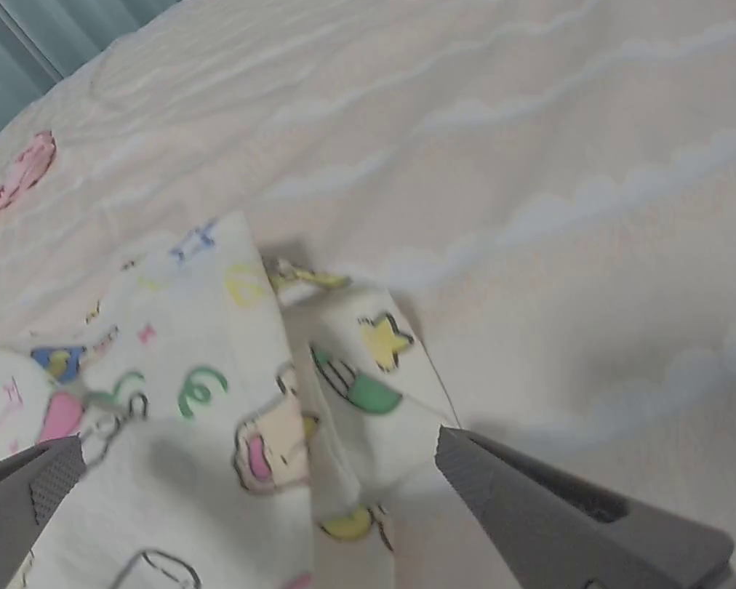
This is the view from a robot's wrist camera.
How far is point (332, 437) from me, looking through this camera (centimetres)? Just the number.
11.2
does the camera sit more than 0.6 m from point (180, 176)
No
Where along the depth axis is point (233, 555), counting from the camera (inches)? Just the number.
3.4
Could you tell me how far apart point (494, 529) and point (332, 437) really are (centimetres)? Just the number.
5.2
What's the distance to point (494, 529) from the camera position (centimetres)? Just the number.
7.8
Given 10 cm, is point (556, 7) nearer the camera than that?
No
